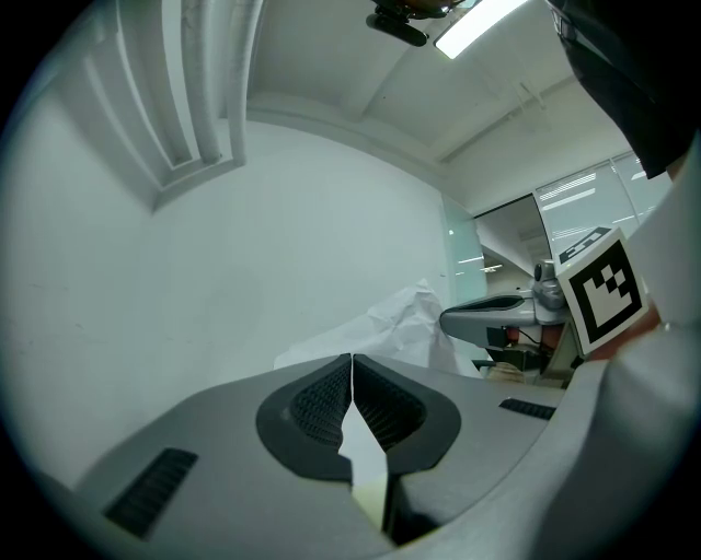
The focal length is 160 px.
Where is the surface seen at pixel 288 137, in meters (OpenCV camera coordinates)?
(-0.531, -1.159, 1.077)

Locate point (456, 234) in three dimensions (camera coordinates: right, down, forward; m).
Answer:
(1.271, -0.520, 1.810)

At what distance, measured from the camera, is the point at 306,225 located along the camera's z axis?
1.03 m

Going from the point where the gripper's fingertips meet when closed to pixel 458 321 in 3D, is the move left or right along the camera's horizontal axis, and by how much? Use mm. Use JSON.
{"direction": "right", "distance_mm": 106}

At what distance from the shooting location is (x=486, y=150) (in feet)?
5.79

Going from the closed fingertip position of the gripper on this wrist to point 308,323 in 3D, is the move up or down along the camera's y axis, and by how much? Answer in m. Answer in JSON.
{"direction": "down", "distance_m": 0.223}

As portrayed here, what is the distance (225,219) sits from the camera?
0.82m

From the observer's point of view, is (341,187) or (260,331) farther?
(341,187)

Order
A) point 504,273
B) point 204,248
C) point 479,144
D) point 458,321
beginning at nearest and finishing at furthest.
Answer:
point 458,321, point 204,248, point 479,144, point 504,273

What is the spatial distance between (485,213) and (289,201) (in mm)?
2641

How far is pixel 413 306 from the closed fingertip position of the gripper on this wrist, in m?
0.10

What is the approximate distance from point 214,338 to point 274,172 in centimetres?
112.3

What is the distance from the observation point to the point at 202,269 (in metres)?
0.73

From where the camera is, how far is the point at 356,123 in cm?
165.0

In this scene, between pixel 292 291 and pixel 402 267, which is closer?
pixel 292 291

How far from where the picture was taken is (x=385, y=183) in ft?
4.70

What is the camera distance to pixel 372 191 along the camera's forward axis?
1337 millimetres

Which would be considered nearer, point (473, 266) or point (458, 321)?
point (458, 321)

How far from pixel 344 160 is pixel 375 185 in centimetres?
35.2

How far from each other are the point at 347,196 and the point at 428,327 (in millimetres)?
1252

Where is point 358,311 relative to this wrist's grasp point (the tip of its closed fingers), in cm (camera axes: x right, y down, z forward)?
(3.2, 17.9, 98.6)

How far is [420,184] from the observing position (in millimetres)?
1695

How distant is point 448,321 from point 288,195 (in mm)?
1168

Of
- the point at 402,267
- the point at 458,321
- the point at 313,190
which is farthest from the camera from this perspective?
the point at 402,267

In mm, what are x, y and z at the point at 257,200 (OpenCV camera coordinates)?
(-604, -487, 917)

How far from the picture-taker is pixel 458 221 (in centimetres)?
189.4

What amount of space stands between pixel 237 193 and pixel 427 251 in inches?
64.08
